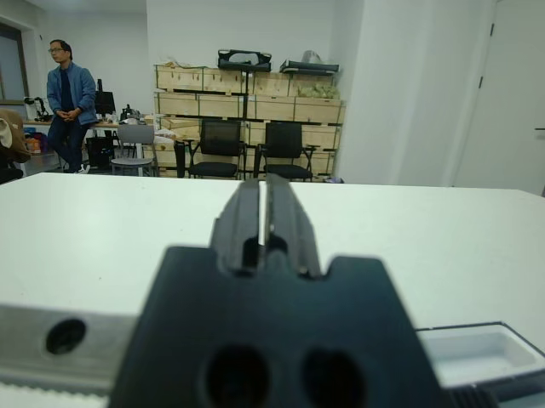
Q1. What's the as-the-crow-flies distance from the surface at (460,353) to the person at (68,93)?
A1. 9.8ft

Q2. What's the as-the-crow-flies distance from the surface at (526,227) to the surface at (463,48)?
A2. 7.5ft

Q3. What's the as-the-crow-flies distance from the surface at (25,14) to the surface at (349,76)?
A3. 13.2ft

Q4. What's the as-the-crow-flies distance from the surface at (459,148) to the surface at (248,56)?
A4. 6.5ft

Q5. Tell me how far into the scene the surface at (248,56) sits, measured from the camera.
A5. 6.4ft

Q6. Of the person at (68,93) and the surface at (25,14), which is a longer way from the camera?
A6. The surface at (25,14)

